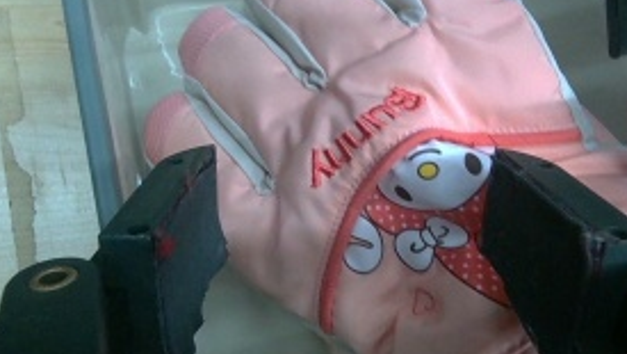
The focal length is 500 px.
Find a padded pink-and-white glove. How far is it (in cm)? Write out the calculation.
Pixel: (379, 74)
Edge pixels: (330, 335), (565, 83)
Size in the image = sqrt((565 - 330)^2 + (335 - 83)^2) = 345 px
Real size: about 7.2 cm
Distance = focal length * real size / size in the image = 500 * 7.2 / 345 = 10.4 cm
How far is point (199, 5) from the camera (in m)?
0.23
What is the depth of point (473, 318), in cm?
9.1
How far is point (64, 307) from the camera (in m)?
0.06
